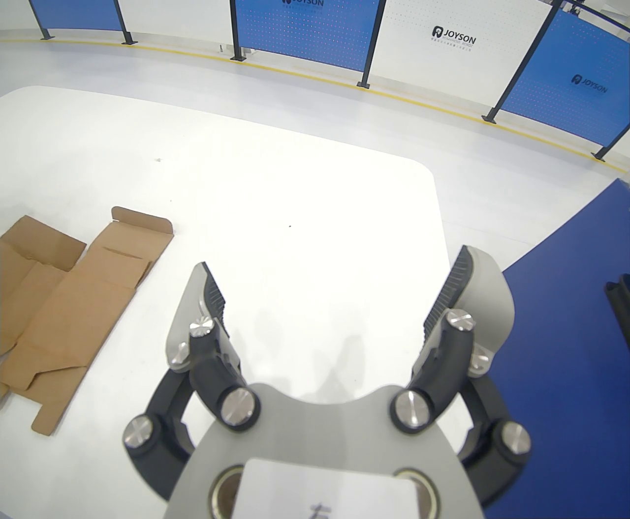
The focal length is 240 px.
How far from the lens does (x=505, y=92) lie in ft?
7.997

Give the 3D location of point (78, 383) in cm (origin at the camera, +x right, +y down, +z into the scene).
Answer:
(-21.3, 12.0, 18.1)

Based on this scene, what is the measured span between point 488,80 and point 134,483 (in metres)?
3.541

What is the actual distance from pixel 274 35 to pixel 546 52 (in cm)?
277.3

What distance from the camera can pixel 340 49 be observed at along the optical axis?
2552 mm

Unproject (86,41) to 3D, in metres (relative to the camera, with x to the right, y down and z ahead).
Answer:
(-3.136, -2.701, 2.672)

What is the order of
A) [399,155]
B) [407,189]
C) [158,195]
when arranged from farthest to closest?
[399,155] → [407,189] → [158,195]

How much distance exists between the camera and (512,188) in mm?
1933

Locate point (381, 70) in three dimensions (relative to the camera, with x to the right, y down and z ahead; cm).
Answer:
(68.0, -200.1, 264.3)

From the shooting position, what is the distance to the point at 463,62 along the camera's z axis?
7.776ft

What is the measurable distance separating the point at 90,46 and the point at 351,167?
4.357 m

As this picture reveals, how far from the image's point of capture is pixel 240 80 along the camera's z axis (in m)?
2.432

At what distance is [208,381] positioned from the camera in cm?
6.7

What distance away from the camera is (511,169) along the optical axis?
83.63 inches

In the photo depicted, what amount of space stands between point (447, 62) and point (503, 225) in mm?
1982

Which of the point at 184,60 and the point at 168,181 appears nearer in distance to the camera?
the point at 168,181

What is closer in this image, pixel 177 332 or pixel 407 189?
pixel 177 332

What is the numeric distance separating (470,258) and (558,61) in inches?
136.97

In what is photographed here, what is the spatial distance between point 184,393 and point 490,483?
90 mm

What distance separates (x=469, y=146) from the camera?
2271mm

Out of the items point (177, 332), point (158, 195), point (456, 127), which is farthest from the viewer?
point (456, 127)

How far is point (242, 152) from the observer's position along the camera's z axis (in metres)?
0.422

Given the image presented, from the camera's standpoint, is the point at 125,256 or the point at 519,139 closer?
the point at 125,256
